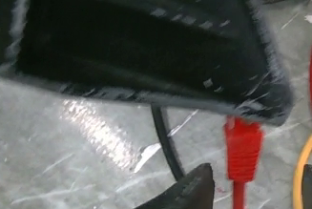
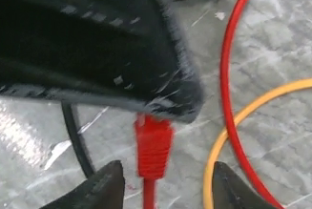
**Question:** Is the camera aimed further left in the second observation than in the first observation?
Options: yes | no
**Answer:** no

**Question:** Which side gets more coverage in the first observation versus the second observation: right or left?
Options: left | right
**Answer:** left

